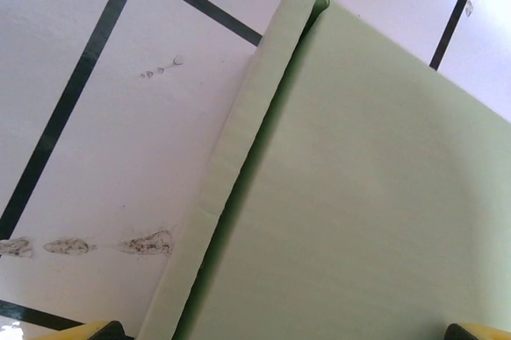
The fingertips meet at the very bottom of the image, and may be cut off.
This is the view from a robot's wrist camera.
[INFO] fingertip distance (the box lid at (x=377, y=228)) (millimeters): 41
